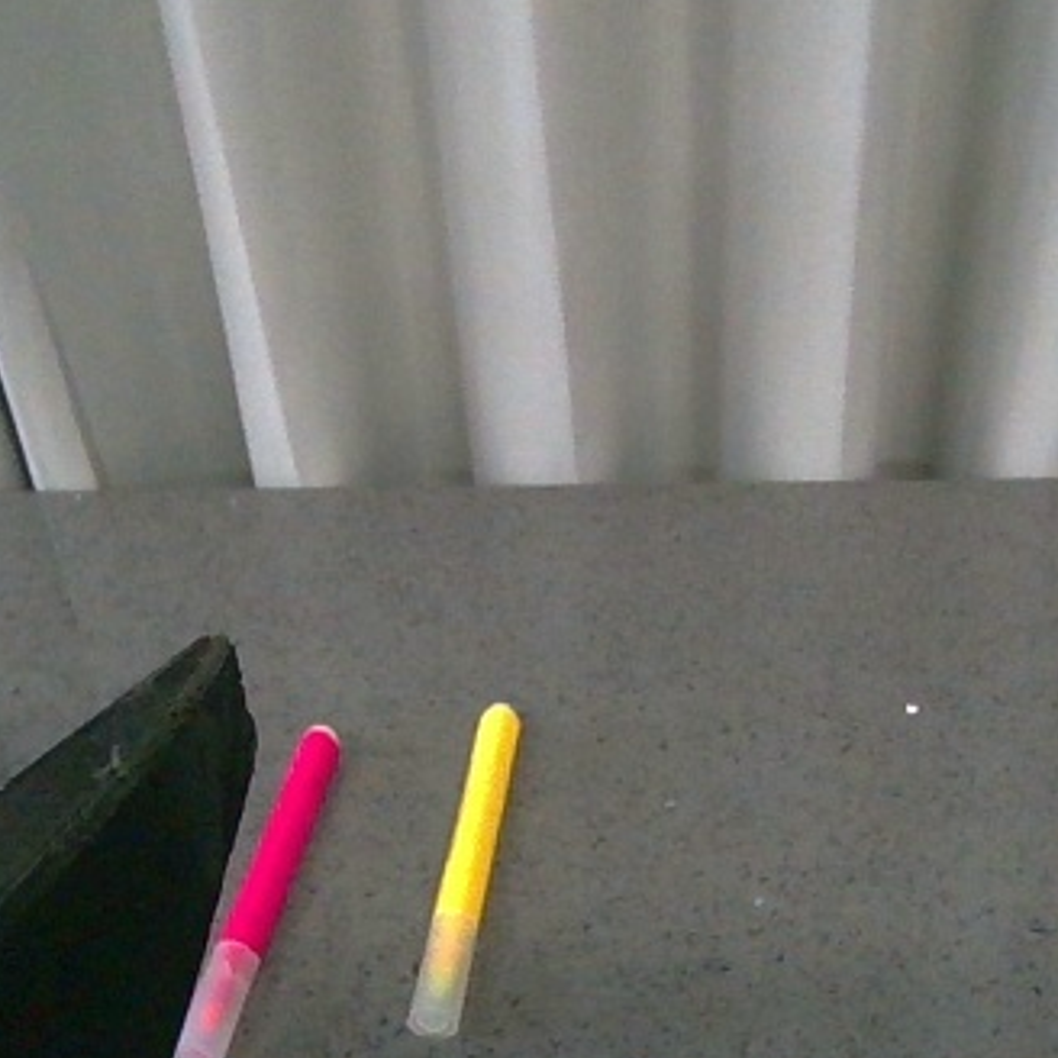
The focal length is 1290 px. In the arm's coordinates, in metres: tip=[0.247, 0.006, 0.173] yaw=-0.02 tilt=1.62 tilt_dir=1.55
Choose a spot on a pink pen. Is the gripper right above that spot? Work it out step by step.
Pink pen: at (249, 927)
Going straight down, the gripper lands: below the picture
Gap right in the picture ~ -0.144 m
Gap up in the picture ~ 0.207 m
Picture right, in the arm's axes = (cos(yaw), sin(yaw)) = (cos(-0.02), sin(-0.02)) = (1.000, -0.020)
Picture up, in the arm's axes = (-sin(yaw), cos(yaw)) = (0.020, 1.000)
Move = gap right * picture right + gap up * picture up = -0.144 * (1.000, -0.020) + 0.207 * (0.020, 1.000) = (-0.140, 0.210) m
Goal = tip + move = (0.247, 0.006) + (-0.140, 0.210) = (0.107, 0.216) m
Length of the move = sqrt((-0.140)**2 + 0.210**2) = 0.252 m
Lined up (within 0.02 m)? 0.252 >= 0.02, so no
